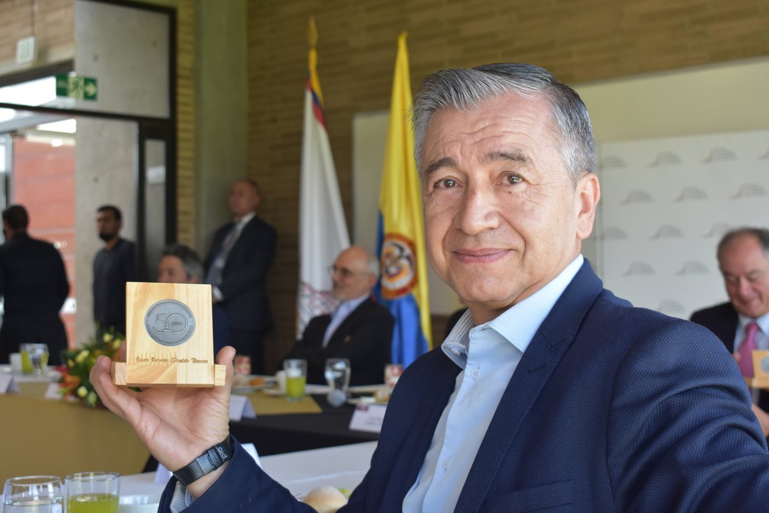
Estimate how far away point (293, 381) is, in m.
3.815
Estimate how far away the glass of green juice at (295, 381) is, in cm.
385.0
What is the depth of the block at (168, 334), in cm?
122.9
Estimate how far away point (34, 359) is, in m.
4.799
